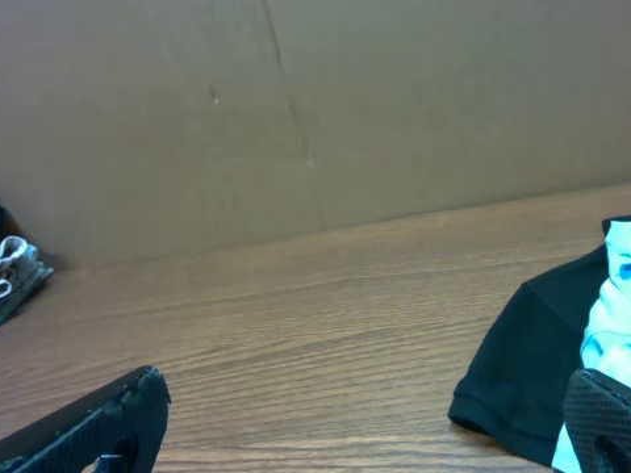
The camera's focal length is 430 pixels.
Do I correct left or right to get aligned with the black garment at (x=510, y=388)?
Right.
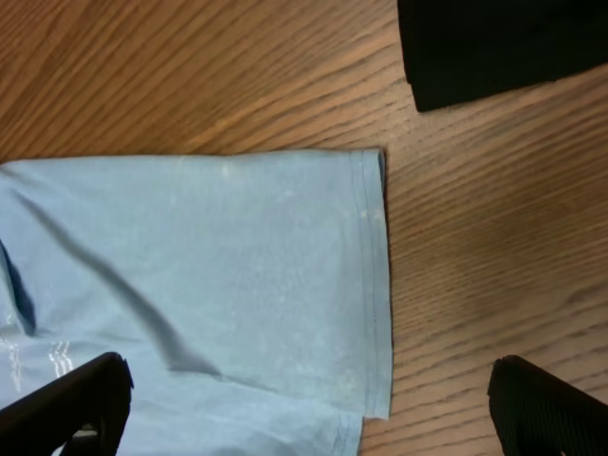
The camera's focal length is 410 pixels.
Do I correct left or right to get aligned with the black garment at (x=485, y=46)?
Right.
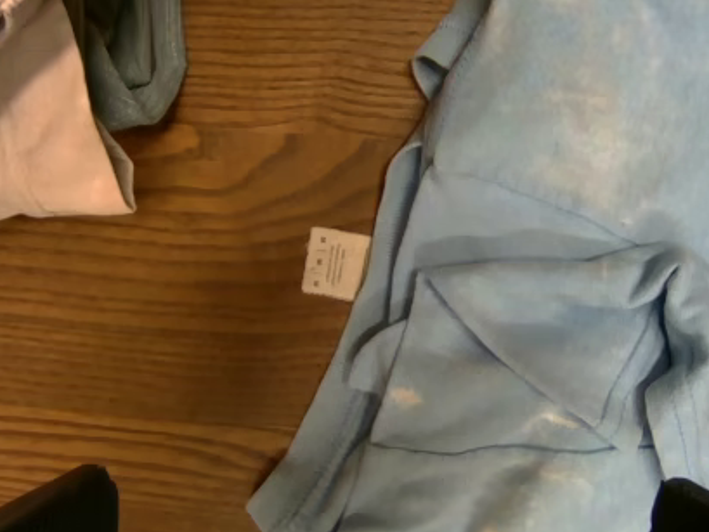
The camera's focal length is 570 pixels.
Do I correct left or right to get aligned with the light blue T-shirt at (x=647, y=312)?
Right.
